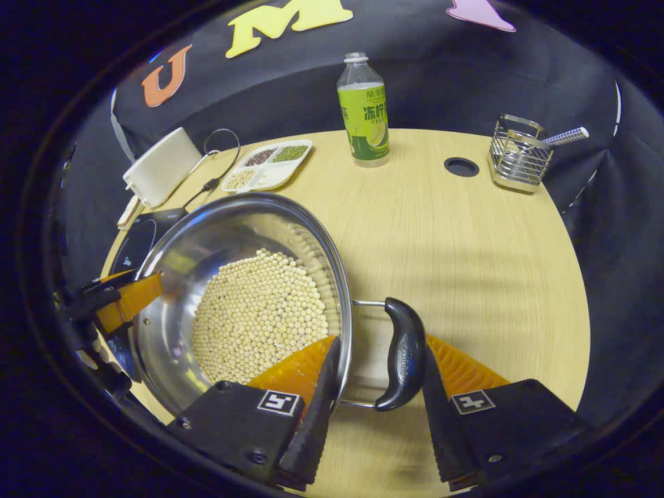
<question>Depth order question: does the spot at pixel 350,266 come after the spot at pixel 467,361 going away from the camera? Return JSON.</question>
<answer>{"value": true}</answer>
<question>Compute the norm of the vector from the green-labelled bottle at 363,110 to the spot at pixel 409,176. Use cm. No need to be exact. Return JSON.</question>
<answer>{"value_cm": 13}</answer>
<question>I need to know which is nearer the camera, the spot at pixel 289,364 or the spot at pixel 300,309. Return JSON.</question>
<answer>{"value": "spot at pixel 289,364"}</answer>
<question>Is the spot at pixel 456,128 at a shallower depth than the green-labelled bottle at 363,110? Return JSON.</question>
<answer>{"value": false}</answer>
